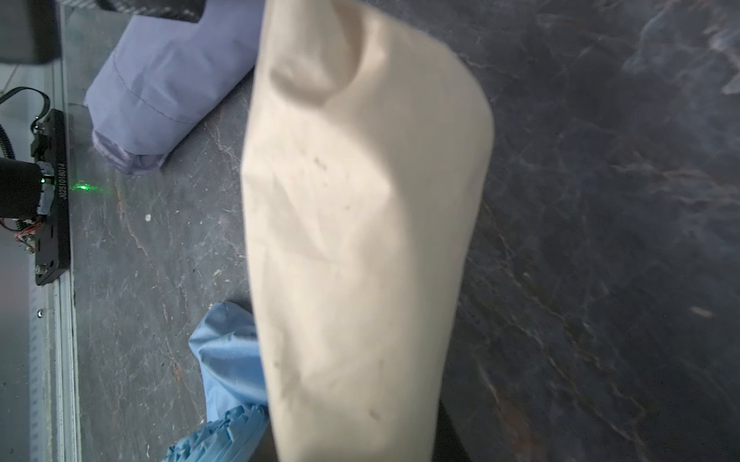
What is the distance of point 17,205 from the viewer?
11.12 inches

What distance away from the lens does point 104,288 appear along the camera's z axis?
10.19 inches

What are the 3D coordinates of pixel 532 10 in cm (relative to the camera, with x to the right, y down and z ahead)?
(6.6, -8.4, 11.9)

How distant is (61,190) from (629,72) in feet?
1.622

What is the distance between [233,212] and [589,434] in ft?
0.654

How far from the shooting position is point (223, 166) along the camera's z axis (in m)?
0.194

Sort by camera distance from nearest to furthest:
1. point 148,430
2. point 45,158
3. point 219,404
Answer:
point 219,404, point 148,430, point 45,158

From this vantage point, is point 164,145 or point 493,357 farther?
point 164,145

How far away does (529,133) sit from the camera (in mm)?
118

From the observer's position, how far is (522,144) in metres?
0.118

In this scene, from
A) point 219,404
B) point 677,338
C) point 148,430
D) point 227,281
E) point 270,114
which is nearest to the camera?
point 270,114

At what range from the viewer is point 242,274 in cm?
18.0

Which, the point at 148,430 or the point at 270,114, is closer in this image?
the point at 270,114

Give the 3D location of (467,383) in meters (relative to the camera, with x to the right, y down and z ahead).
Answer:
(0.039, 0.057, 0.122)

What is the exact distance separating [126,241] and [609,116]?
33.8cm

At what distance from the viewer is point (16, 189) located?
280 millimetres

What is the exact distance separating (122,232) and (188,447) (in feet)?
0.712

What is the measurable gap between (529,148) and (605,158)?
24mm

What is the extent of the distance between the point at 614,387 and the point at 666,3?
0.122m

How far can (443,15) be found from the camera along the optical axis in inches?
5.31

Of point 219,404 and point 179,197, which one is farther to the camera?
point 179,197

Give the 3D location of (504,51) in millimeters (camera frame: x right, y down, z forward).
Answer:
(56, -71, 123)

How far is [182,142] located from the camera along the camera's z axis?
8.55 inches
